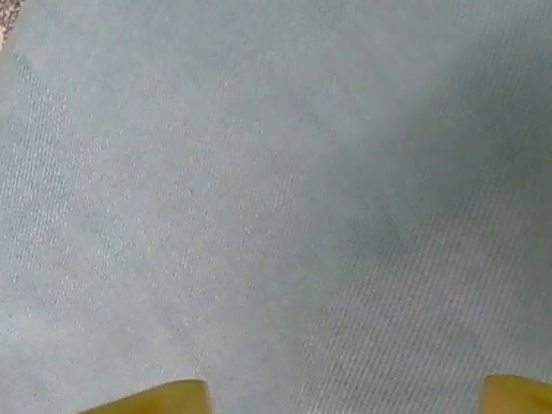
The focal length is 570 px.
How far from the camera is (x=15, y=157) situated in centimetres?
22.9

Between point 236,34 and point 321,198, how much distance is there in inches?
1.94

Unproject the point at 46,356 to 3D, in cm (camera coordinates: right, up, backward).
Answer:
(-10.0, -6.5, -26.4)

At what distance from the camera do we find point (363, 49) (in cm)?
13.4

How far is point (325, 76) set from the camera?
0.142 metres

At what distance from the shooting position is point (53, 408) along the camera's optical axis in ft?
0.904

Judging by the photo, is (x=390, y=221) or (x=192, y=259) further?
(x=192, y=259)

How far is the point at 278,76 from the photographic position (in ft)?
0.491

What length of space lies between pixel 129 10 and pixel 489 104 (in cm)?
10.9

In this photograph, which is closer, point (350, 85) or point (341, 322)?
point (350, 85)

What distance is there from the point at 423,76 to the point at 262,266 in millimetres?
77

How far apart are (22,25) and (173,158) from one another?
75 mm

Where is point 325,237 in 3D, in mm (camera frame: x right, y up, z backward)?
(14, -8, -158)

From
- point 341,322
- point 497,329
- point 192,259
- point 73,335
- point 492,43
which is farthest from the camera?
point 73,335

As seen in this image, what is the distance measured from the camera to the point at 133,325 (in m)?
0.220

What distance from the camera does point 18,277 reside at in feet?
0.838

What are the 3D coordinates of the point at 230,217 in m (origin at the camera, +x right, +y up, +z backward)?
(-0.013, -0.003, -0.175)

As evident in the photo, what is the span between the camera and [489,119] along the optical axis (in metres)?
0.122

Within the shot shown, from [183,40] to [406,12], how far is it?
0.068 metres

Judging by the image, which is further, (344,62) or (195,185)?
(195,185)

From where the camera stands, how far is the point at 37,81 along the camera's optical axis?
20.7cm

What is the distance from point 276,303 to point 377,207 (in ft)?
0.163

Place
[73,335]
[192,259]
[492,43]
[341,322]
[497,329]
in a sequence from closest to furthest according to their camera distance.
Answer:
[492,43], [497,329], [341,322], [192,259], [73,335]
